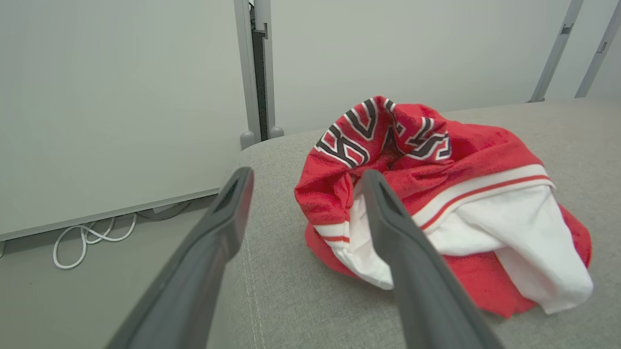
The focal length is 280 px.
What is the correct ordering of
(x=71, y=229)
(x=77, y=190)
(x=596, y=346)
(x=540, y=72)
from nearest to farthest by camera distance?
(x=596, y=346)
(x=77, y=190)
(x=71, y=229)
(x=540, y=72)

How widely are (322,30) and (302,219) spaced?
524 millimetres

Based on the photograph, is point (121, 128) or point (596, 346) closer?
point (596, 346)

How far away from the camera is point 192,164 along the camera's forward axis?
71.9cm

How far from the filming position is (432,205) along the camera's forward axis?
0.205m

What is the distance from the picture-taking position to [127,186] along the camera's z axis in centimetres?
68.5

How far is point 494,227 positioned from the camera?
19.7 cm

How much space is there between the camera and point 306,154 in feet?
1.330

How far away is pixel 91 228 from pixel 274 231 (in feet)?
2.389

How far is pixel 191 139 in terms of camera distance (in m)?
0.681

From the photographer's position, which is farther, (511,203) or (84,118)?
(84,118)

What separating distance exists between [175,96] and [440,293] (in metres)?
0.675

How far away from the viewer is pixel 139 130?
62.3 cm

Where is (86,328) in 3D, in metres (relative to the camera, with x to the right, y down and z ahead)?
(-0.448, 0.309, 0.539)

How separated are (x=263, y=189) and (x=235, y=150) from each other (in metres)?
0.421

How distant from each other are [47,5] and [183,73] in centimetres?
24.8

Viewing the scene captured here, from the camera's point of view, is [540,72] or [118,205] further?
[540,72]

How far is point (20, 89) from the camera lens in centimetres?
49.8

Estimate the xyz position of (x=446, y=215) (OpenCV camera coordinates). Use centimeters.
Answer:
(10.1, 3.0, 20.5)

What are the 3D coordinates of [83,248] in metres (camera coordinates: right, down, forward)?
(-0.584, 0.191, 0.697)

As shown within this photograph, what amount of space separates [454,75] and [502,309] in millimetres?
846

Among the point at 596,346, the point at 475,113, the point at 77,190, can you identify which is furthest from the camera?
the point at 77,190

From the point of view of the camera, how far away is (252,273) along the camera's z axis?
26.8cm
